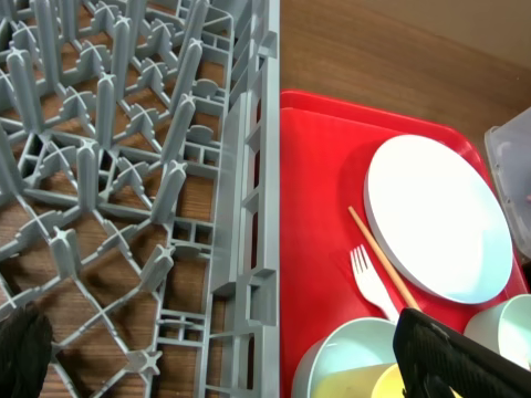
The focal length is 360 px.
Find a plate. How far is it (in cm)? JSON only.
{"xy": [433, 208], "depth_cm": 38.8}
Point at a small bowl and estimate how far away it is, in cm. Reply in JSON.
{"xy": [356, 347], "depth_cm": 28.2}
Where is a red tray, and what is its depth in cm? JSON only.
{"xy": [336, 131], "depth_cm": 39.3}
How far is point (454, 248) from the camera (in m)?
0.373
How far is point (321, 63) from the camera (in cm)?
44.1
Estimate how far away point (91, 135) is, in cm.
29.2
